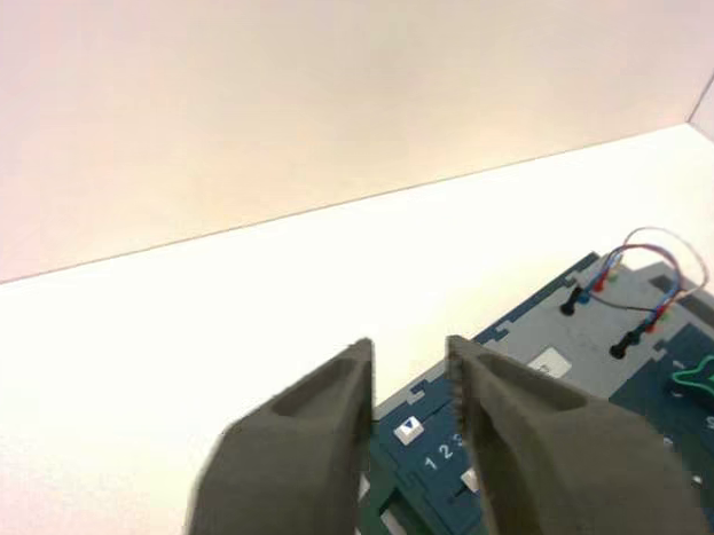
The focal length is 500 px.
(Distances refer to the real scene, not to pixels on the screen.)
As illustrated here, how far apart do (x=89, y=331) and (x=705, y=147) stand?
90.4 centimetres

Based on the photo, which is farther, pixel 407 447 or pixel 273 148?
pixel 273 148

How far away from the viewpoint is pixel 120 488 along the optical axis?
1.419 ft

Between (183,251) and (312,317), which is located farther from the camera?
(183,251)

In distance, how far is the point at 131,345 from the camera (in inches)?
20.67

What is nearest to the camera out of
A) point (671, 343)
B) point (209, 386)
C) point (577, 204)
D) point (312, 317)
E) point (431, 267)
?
point (671, 343)

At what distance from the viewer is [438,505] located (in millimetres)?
346

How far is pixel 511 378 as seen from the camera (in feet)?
0.339

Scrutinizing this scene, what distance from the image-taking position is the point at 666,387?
1.325ft

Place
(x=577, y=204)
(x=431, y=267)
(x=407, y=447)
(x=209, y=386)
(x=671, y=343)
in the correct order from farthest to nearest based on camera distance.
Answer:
(x=577, y=204) > (x=431, y=267) > (x=209, y=386) > (x=671, y=343) > (x=407, y=447)

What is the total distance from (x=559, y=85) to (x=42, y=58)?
0.582 meters

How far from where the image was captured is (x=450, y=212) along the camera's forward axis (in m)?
0.659

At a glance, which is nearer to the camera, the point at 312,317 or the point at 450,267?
the point at 312,317

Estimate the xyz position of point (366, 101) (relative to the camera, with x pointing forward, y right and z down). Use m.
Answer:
(0.566, 0.011, -0.189)

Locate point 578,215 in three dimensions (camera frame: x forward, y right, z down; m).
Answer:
(0.657, 0.298, -0.069)

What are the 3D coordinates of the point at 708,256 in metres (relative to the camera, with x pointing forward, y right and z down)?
(0.612, 0.450, -0.015)

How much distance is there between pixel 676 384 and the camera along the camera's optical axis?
38.7 centimetres

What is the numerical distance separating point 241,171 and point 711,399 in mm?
507

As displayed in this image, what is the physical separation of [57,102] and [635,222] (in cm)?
67.8

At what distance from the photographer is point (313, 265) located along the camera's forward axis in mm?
598

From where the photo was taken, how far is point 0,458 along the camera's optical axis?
449mm

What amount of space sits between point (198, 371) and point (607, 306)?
1.326 feet

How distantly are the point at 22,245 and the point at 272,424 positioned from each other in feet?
1.919
